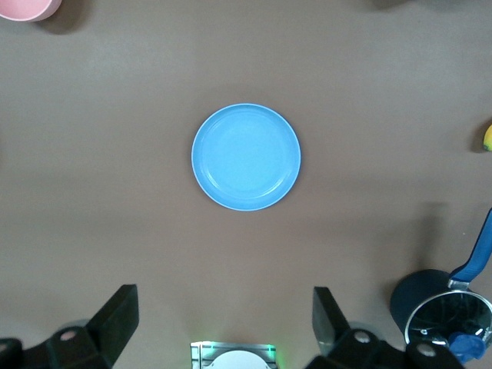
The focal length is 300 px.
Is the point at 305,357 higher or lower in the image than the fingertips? lower
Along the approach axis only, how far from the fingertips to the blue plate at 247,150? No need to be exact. 41 cm
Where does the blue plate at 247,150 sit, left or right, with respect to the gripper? right
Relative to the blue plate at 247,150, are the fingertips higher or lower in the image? lower
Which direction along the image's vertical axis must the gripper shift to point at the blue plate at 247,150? up
